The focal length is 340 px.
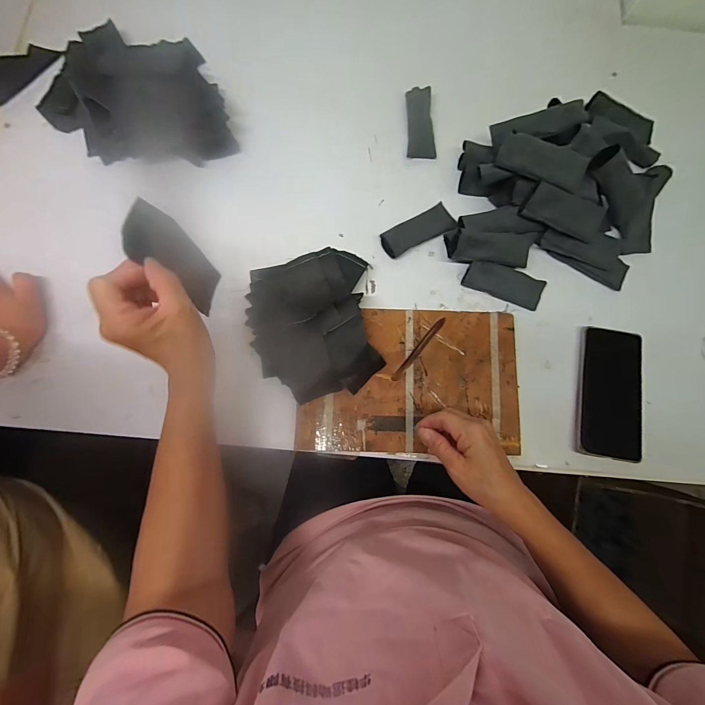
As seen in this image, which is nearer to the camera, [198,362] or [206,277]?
[198,362]

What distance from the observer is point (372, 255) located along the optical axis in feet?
1.51

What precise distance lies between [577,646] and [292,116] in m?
0.66

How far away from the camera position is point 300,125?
0.50 m

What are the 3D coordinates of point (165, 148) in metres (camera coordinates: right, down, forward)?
(-0.260, -0.284, 0.470)

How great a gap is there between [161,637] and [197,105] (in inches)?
23.07

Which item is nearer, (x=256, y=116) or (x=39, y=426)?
(x=39, y=426)

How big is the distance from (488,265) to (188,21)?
1.954 ft

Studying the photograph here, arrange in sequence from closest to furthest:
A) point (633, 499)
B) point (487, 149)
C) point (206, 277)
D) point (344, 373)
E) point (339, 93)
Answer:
1. point (206, 277)
2. point (344, 373)
3. point (487, 149)
4. point (339, 93)
5. point (633, 499)

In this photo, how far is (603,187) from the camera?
408mm

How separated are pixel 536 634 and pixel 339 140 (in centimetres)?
59.3

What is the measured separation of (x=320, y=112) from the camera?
0.50 m

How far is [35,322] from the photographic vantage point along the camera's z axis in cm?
42.3

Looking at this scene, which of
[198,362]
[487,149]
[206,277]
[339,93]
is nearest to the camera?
[198,362]

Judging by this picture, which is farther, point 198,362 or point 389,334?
point 389,334

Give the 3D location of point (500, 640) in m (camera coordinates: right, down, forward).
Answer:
(0.101, 0.197, 0.231)

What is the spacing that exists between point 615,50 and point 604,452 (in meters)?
0.61

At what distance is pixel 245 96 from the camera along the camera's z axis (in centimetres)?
50.2

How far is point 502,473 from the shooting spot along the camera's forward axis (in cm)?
31.0

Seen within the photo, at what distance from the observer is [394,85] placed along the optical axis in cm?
50.2

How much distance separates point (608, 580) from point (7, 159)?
0.88 metres

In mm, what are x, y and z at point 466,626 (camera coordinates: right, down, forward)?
(78, 186, 229)

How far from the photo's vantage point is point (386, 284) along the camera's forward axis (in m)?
0.45
